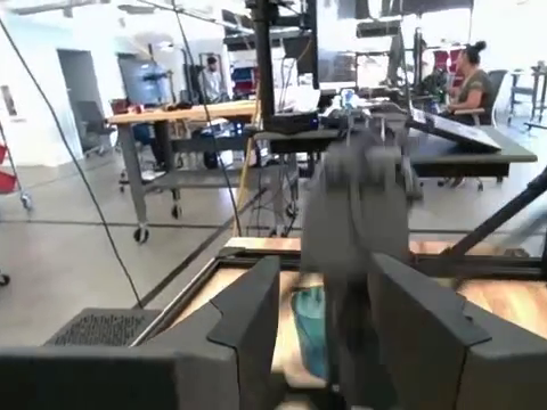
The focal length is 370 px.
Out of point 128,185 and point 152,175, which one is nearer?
point 152,175

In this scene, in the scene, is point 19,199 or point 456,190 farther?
point 19,199

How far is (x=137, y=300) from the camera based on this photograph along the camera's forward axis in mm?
2222

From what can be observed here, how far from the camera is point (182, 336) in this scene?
0.200 feet

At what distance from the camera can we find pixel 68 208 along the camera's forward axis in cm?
399.9

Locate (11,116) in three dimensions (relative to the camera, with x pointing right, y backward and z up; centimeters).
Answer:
(-332.1, -486.0, 112.2)

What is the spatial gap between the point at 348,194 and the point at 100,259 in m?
2.961

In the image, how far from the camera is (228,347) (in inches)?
2.26

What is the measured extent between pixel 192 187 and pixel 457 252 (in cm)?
277.8

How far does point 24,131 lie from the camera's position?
4939 mm

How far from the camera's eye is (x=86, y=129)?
206.53 inches

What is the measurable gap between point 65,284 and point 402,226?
9.037ft

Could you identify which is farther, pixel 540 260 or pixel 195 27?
pixel 195 27

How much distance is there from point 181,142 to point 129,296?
65.71 inches

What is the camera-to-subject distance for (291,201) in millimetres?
3157

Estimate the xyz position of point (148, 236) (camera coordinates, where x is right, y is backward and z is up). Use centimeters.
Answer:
(-105.6, -319.7, -26.8)

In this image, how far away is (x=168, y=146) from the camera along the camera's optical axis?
3.582 metres

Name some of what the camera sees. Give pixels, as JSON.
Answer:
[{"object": "seated person", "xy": [470, 74]}]
